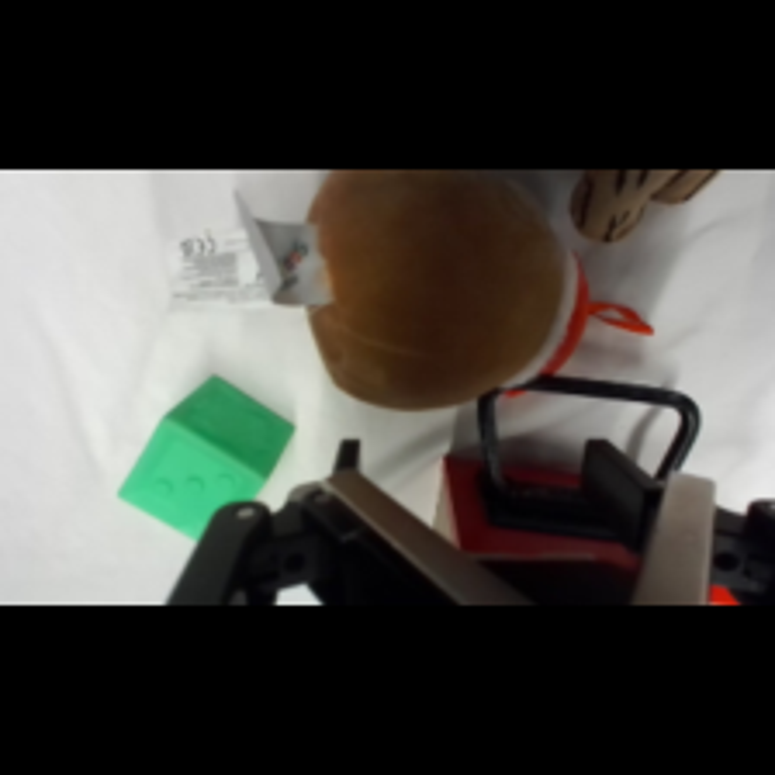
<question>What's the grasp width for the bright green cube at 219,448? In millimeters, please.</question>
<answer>53</answer>
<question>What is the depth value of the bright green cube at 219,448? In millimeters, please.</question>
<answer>195</answer>
